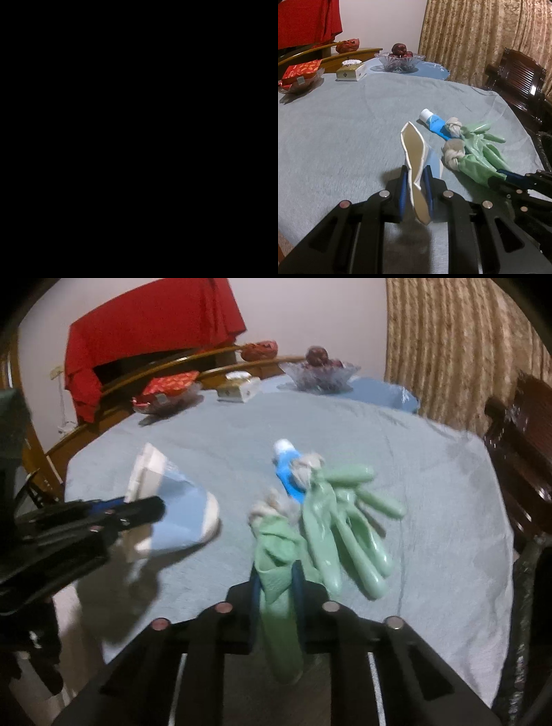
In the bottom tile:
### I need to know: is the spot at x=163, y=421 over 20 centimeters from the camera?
Yes.

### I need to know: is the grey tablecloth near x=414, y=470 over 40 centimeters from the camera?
No.

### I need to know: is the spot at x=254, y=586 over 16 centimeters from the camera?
No.

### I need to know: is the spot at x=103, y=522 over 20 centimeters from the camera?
No.

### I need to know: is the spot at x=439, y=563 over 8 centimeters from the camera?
Yes.

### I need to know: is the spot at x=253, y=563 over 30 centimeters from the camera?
No.

